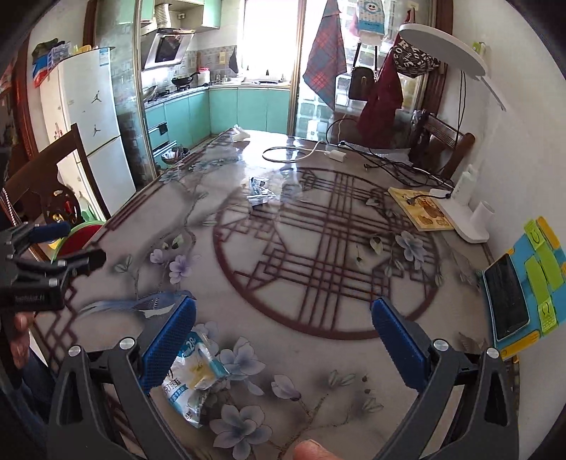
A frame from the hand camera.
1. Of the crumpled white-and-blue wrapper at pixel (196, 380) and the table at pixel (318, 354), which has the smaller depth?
crumpled white-and-blue wrapper
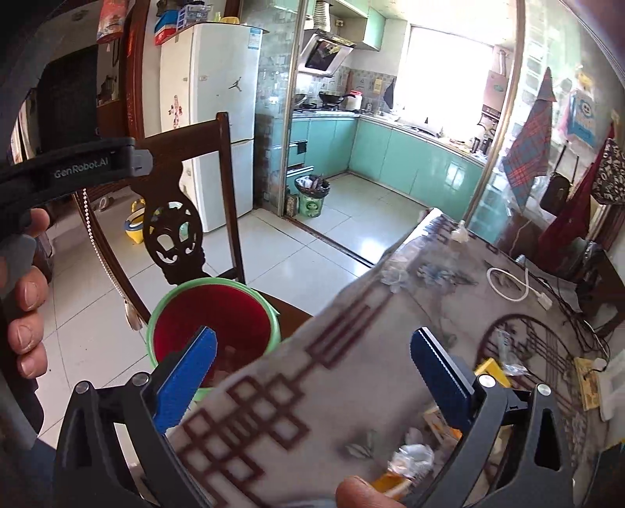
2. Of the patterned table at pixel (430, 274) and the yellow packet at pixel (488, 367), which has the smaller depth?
yellow packet
